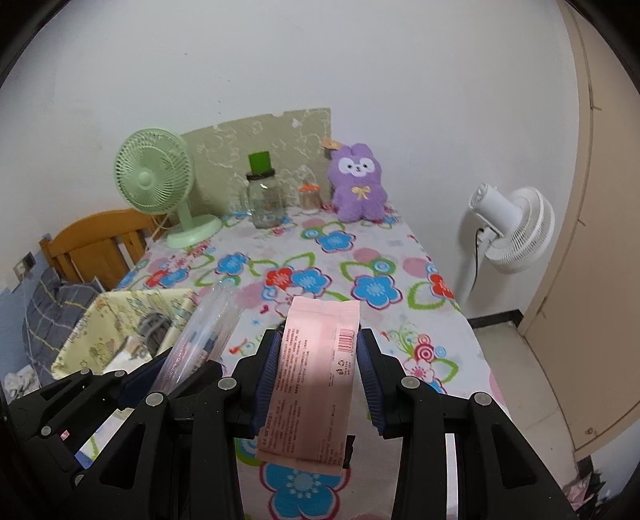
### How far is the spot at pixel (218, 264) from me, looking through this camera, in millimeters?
About 484 mm.

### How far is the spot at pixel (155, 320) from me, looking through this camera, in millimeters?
About 254 mm.

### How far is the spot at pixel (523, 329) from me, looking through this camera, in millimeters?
About 977 mm.

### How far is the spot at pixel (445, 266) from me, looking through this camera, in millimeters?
About 849 mm.

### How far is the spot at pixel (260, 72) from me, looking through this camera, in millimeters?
About 472 mm.

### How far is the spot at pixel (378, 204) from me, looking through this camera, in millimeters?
About 563 mm.

